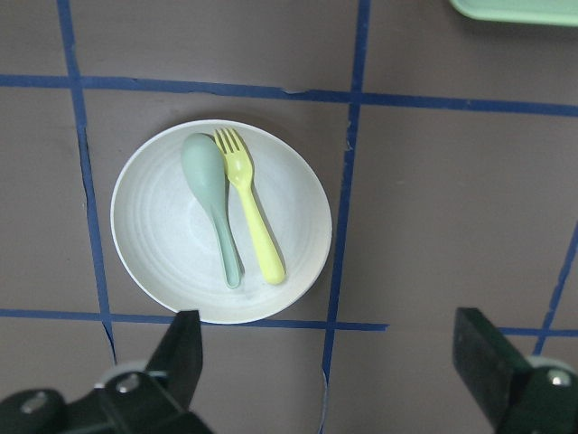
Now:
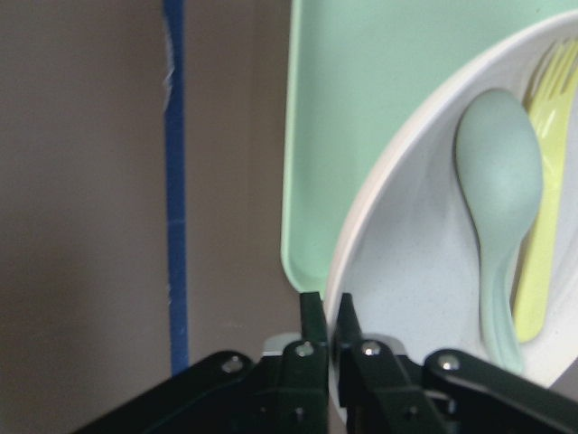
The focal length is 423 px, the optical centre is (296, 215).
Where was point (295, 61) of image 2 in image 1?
out of view
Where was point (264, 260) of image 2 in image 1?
out of view
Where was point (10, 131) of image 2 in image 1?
out of view
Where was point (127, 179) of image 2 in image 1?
out of view
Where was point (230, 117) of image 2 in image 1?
out of view
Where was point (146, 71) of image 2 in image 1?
out of view
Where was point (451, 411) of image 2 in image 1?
on the gripper
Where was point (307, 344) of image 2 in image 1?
on the gripper
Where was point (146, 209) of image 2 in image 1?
out of view
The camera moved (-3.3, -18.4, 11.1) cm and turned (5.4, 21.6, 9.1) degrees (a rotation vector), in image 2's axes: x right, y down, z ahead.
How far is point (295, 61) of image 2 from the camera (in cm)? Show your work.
Match in image 1: out of view, so can't triangulate
Depth ≈ 23.0 cm
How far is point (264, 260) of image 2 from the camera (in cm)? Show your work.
Match in image 1: out of view, so can't triangulate
Depth ≈ 25.3 cm
